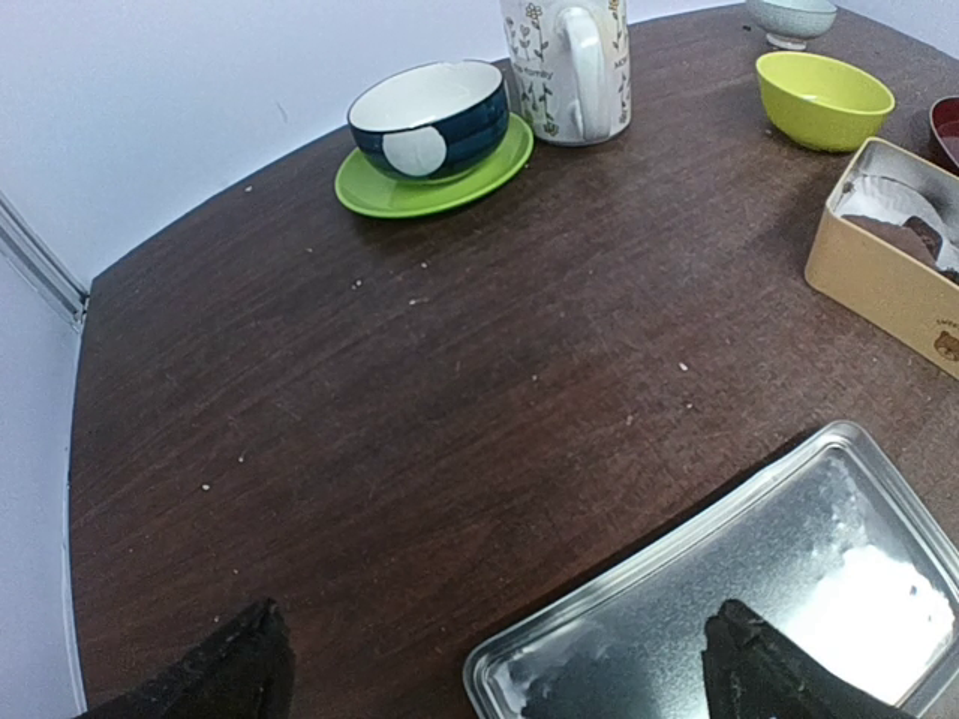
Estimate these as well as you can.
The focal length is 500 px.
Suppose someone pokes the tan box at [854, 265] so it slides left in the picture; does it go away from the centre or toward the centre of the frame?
toward the centre
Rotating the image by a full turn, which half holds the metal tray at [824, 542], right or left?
right
